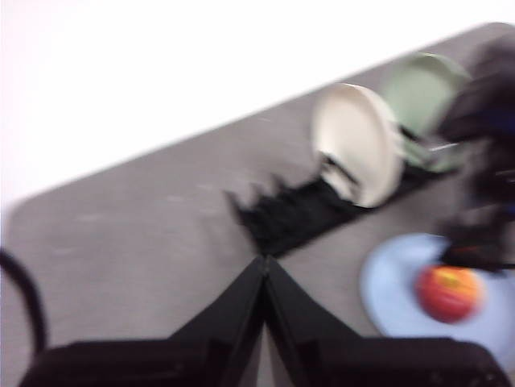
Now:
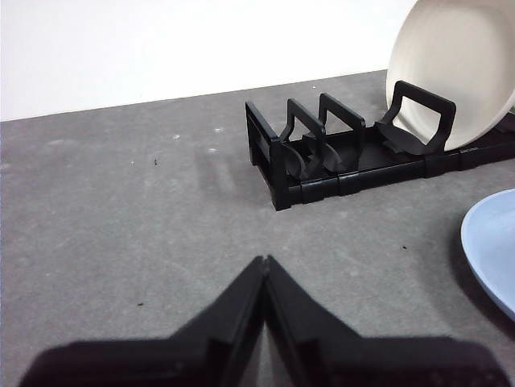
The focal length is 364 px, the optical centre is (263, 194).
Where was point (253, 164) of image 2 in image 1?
[239, 225]
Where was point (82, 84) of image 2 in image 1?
[85, 156]
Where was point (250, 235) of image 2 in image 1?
hidden
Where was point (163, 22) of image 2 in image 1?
[140, 98]
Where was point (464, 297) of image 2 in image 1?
[365, 318]
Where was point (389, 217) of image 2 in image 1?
[327, 263]
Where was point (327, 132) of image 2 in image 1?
[284, 181]
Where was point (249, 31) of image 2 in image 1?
[210, 87]
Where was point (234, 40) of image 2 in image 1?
[199, 97]
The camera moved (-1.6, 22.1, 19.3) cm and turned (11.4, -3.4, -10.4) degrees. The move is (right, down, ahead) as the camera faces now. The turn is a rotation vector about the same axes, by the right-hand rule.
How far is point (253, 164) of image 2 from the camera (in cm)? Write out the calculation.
Match in image 1: (239, 225)
Lens distortion: small
With the camera's turn undone = (239, 225) rotated by (-11.4, 3.4, 10.4) degrees = (248, 297)
Shift in y = 297 - 164 = 133 px
Pixels from centre = 297 - 194 = 103 px
Depth = (focal length * move down - pixels from centre * move ahead) / shift = (364 * 22.1 - 103 * 19.3) / 133 = (8044.4 - 1987.9) / 133 = 6056.5 / 133 = 45.5 cm
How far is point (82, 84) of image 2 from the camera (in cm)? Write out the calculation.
Match in image 1: (85, 156)
Lens distortion: small
With the camera's turn undone = (85, 156) rotated by (-11.4, 3.4, 10.4) degrees = (115, 200)
Shift in y = 200 - 84 = 116 px
Pixels from centre = 200 - 194 = 6 px
Depth = (focal length * move down - pixels from centre * move ahead) / shift = (364 * 22.1 - 6 * 19.3) / 116 = (8044.4 - 115.8) / 116 = 7928.6 / 116 = 68.4 cm
